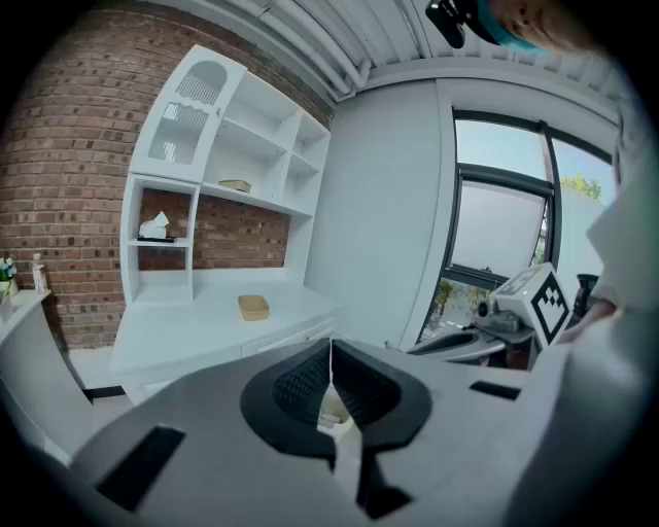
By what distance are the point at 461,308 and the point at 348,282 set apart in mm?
986

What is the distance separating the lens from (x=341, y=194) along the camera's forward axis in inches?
52.33

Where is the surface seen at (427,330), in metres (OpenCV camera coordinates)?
(0.877, 0.600, 1.181)

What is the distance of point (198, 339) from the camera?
38.0cm

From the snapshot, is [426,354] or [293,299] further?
[293,299]

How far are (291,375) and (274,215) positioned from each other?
1.26 meters

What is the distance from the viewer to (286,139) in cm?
78.4

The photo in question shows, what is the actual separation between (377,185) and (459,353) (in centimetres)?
126.4

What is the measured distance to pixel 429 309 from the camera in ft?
3.20

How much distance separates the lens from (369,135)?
1.15 metres

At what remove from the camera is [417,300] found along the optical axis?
94.5 centimetres

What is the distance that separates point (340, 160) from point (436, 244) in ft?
3.75

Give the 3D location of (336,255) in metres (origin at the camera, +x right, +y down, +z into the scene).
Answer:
(0.064, -0.067, 1.351)

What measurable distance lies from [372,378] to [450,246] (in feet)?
4.51

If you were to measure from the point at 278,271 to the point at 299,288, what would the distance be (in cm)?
26.5

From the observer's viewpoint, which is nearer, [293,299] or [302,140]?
[293,299]

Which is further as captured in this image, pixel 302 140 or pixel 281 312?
pixel 302 140

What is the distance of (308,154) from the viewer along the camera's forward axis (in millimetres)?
1074

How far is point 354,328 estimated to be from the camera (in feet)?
4.02

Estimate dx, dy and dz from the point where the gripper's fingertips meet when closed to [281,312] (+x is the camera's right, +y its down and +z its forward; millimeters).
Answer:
(-230, 178, 589)

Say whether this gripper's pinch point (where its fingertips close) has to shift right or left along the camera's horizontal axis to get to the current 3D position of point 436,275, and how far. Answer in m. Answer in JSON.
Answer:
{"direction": "right", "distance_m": 0.678}

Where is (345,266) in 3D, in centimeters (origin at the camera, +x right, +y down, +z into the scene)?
(13.9, 2.2, 129.5)

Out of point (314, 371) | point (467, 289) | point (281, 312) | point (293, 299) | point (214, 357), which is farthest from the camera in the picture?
point (467, 289)

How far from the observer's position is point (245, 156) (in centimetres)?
79.3

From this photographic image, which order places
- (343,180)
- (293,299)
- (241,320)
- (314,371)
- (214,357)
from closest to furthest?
(314,371), (214,357), (241,320), (293,299), (343,180)

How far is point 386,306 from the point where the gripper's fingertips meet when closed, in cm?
108.6

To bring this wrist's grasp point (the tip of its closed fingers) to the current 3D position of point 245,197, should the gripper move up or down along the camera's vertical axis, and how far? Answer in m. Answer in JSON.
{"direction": "up", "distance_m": 0.391}
